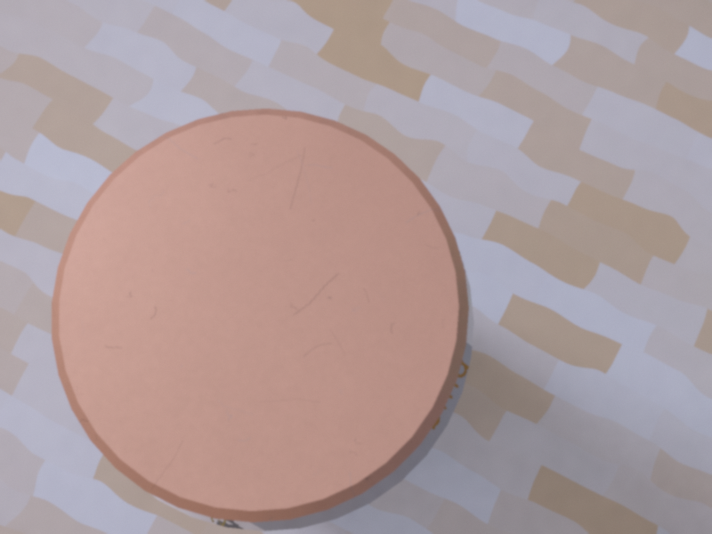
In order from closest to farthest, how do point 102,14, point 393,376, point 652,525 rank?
point 393,376 → point 652,525 → point 102,14

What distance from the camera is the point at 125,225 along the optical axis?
0.152 m

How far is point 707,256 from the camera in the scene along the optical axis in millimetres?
290

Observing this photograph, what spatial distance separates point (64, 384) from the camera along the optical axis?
0.148 metres

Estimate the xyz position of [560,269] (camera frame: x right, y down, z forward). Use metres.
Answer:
(0.069, 0.001, 0.289)

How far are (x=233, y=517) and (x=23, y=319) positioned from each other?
0.560 feet

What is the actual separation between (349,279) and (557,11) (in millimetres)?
198

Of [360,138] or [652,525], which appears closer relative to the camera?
[360,138]

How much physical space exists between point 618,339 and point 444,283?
15.4cm

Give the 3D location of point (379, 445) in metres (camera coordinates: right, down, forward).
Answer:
(0.004, 0.030, 0.145)

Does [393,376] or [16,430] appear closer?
[393,376]

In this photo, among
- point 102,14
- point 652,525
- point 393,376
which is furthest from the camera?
point 102,14

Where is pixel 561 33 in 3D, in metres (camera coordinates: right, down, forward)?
(0.073, -0.083, 0.306)

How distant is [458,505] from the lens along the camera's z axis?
0.274 metres

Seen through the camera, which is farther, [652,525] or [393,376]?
[652,525]

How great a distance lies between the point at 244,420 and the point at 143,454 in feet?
0.058

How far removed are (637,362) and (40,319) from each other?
19.8cm

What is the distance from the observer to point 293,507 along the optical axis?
14.3 centimetres

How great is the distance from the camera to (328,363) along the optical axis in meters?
0.147

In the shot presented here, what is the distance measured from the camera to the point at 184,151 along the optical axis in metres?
0.155

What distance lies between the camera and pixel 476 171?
296 millimetres

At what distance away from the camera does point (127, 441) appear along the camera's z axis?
145 mm
